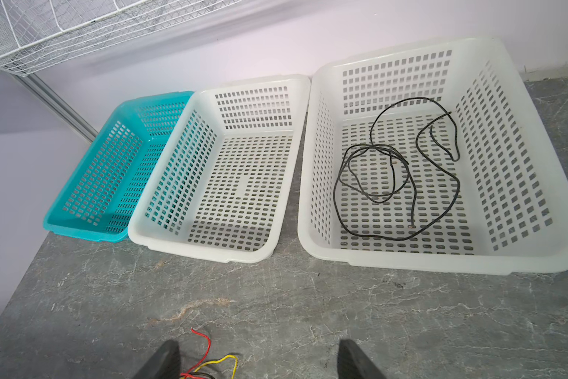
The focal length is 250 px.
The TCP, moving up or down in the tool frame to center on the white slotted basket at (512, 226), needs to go 2 inches down.
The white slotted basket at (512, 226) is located 14 inches from the end effector's fingertips.
